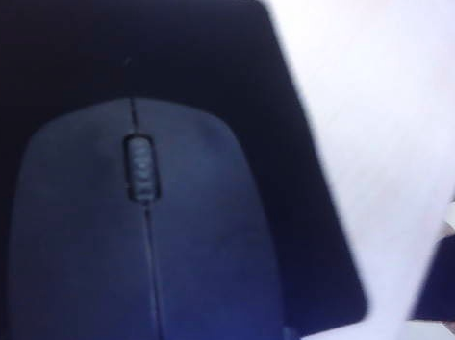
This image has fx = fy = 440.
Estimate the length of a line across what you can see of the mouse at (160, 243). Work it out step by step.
Actual size: about 5.9 cm
Edge pixels: (10, 243), (272, 243)
Size in the image = 272 - 10 = 262 px
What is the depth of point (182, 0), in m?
0.226
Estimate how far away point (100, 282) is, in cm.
8.9
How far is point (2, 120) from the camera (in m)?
0.164
